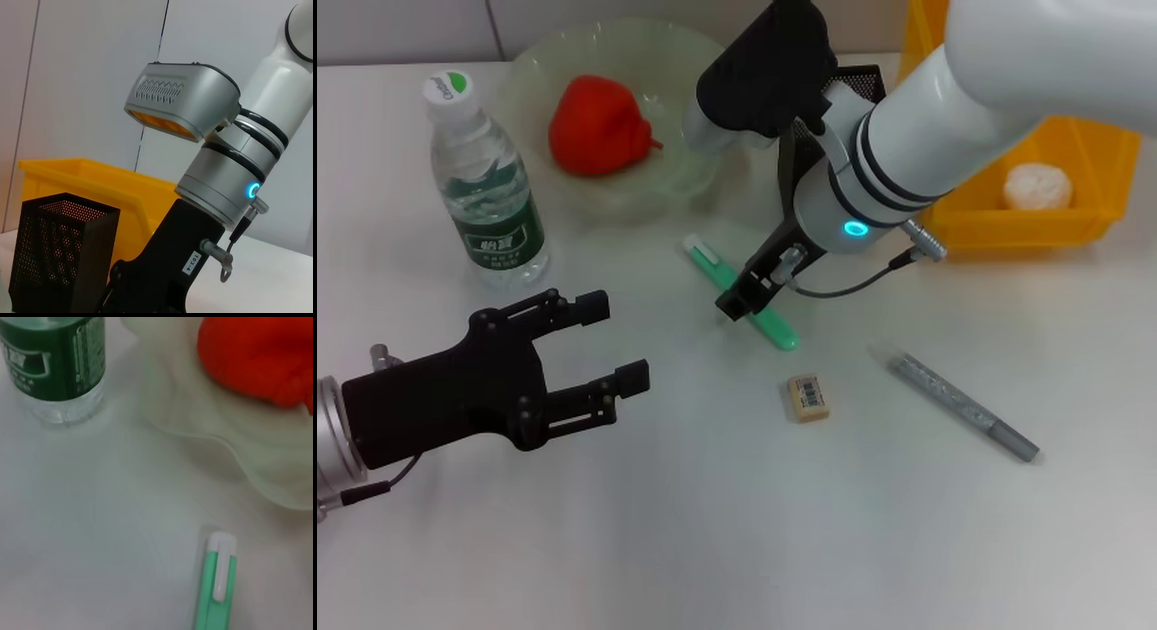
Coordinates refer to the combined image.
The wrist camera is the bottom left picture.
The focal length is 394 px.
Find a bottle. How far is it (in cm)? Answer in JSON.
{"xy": [55, 363], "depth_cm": 20.4}
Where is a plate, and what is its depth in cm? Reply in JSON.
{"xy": [208, 415], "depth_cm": 25.8}
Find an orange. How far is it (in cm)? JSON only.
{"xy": [261, 355], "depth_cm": 23.3}
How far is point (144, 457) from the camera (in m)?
0.246
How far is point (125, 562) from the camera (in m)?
0.215
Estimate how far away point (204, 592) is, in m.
0.198
